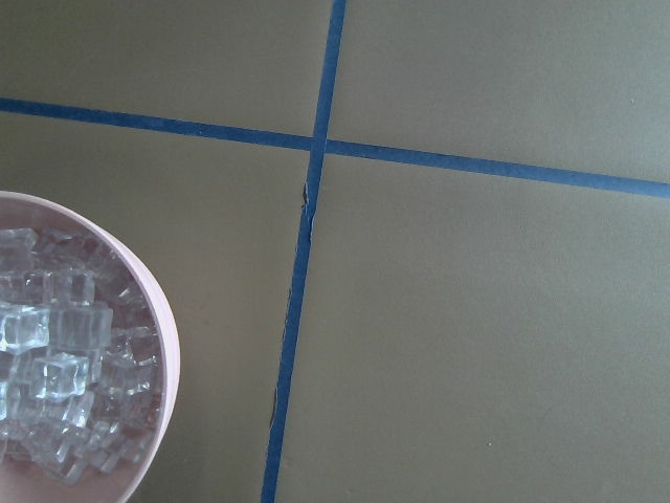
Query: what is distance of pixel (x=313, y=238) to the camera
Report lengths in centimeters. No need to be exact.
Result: ~35 cm
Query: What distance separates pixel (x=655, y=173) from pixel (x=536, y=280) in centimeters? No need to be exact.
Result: ~12 cm
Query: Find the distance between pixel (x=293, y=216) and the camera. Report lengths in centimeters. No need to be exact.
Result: ~36 cm
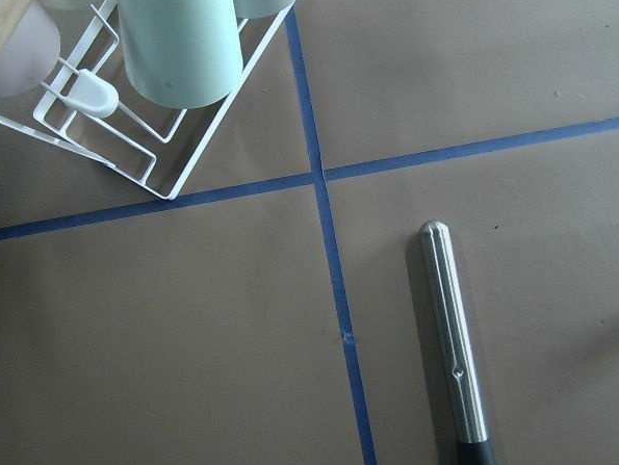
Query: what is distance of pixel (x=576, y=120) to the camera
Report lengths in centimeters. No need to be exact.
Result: ~40 cm
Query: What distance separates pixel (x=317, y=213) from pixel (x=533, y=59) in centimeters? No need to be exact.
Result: ~22 cm
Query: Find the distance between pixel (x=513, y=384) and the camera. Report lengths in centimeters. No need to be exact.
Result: ~39 cm
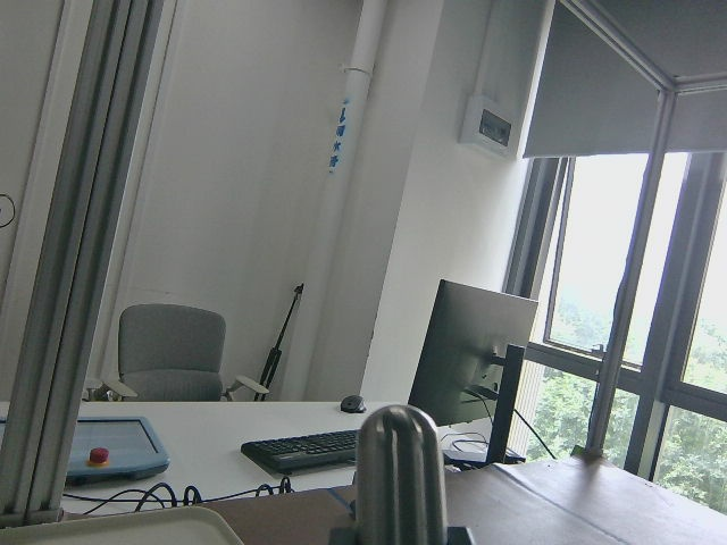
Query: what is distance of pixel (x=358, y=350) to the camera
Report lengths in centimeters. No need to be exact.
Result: ~254 cm
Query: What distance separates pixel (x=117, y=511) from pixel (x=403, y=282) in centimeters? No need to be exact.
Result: ~188 cm
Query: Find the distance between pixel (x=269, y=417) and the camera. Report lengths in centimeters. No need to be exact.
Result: ~141 cm
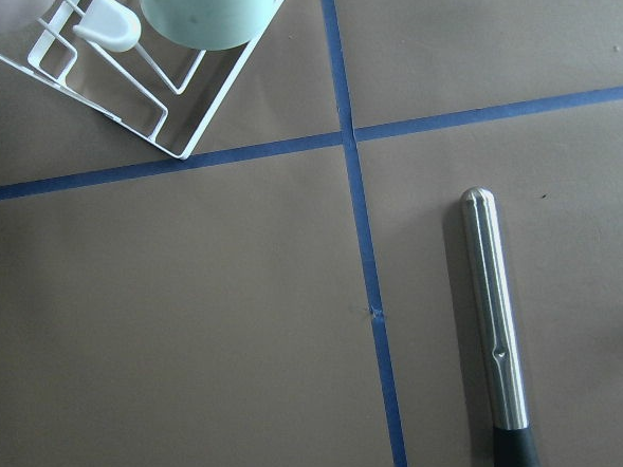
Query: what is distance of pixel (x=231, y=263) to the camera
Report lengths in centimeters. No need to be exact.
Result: ~37 cm
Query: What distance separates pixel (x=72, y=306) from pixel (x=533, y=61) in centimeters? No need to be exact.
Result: ~39 cm
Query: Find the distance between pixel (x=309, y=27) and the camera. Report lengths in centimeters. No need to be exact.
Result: ~36 cm
